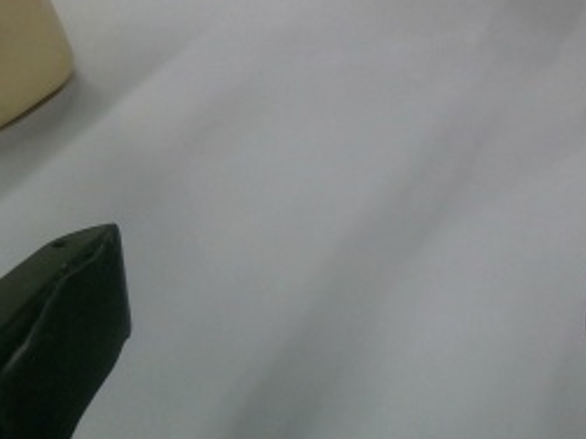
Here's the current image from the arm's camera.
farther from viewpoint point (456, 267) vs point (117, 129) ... point (117, 129)
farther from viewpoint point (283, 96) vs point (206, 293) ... point (283, 96)
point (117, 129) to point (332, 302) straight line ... 11.9cm
